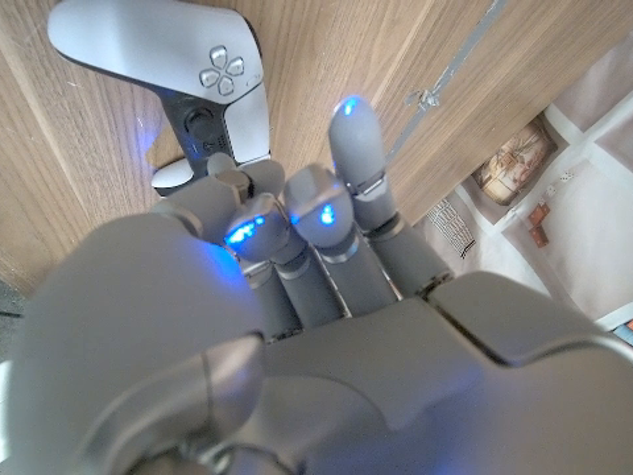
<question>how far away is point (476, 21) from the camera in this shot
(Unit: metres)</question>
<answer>Roughly 0.283 m.</answer>
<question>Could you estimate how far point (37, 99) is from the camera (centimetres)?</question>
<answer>Roughly 17.7 cm.</answer>
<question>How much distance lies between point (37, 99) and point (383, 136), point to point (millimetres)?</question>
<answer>Roughly 326 mm.</answer>
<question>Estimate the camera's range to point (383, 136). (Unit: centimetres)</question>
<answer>Roughly 37.1 cm.</answer>
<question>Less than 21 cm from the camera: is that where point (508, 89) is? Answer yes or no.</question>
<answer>No.</answer>
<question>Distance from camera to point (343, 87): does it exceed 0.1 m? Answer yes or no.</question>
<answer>Yes.</answer>
